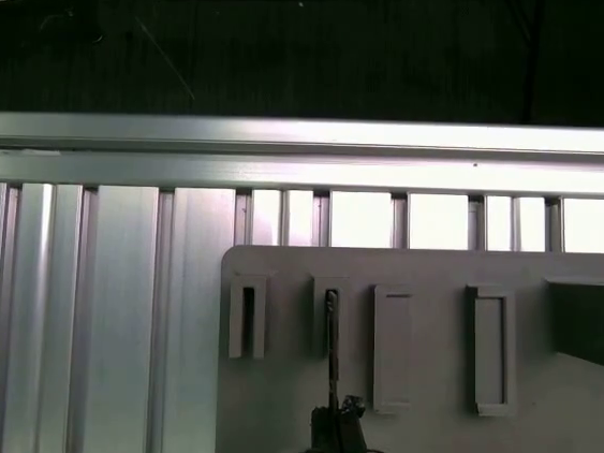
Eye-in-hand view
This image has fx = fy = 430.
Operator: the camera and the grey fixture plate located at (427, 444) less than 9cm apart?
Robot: No.
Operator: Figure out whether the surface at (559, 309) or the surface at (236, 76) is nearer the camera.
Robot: The surface at (559, 309) is nearer the lens.
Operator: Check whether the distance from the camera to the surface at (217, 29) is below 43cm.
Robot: No.
